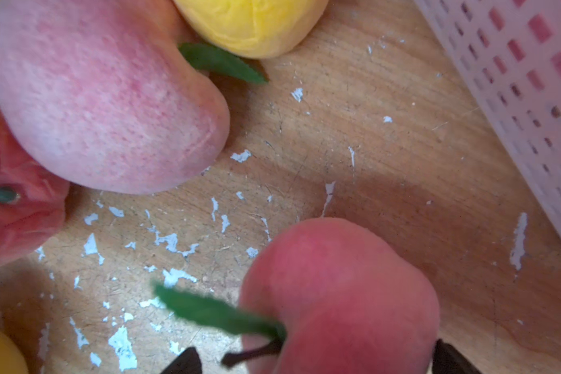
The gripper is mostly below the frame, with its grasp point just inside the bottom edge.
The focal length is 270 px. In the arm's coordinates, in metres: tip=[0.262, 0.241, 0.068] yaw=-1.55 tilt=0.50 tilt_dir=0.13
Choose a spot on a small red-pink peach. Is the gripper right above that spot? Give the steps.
Small red-pink peach: pixel (340, 331)
Spot straight below the gripper: (319, 361)
Offset right in the picture ≈ 0.007 m
Offset up in the picture ≈ 0.017 m
Picture right, in the arm's axes = (cos(yaw), sin(yaw)) = (cos(-1.55), sin(-1.55)) = (0.021, -1.000)
Picture up, in the arm's axes = (-sin(yaw), cos(yaw)) = (1.000, 0.021)
Move = offset right × picture right + offset up × picture up = 0.007 × (0.021, -1.000) + 0.017 × (1.000, 0.021) = (0.017, -0.007) m
Target = tip + move = (0.262, 0.241) + (0.017, -0.007) = (0.279, 0.234) m
Length of the move = √(0.017² + (-0.007)²) = 0.018 m
Lined up (within 0.02 m)? 0.018 < 0.02, so yes
